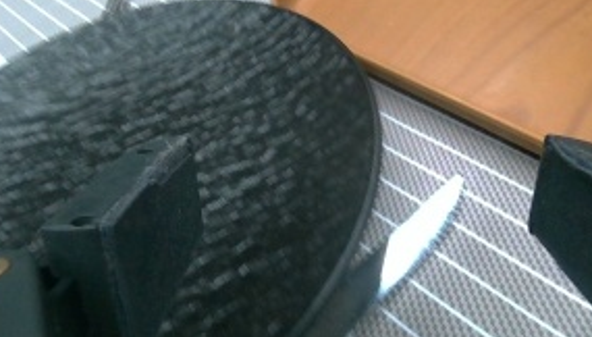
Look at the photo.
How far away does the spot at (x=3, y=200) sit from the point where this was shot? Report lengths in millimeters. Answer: ~193 millimeters.
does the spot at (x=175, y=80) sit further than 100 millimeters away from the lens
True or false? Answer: True.
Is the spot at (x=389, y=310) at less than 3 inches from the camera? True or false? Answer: False.
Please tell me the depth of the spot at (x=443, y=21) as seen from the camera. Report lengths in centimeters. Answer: ~20.1 centimeters.
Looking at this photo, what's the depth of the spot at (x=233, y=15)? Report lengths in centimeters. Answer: ~22.0 centimeters.
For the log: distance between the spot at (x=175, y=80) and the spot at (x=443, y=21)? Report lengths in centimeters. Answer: ~12.4 centimeters.
